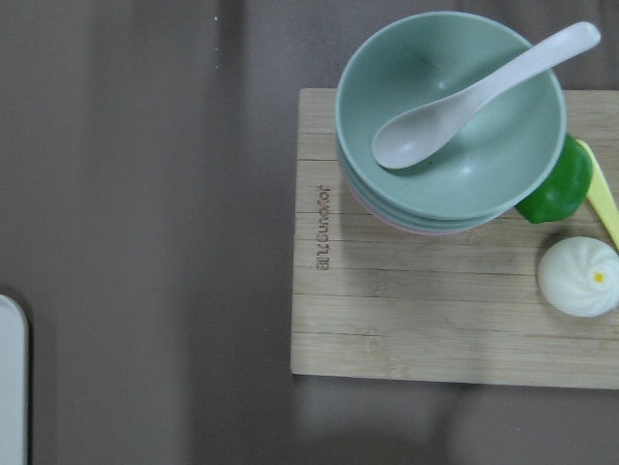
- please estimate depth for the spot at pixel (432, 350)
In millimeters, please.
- ~355 millimeters
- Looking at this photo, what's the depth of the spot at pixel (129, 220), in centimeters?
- ~39.7 centimeters
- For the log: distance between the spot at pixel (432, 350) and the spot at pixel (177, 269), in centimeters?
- ~22.4 centimeters
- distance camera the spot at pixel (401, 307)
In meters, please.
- ~0.359 meters
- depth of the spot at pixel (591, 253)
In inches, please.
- ~12.8 inches
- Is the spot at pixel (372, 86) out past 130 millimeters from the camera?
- yep
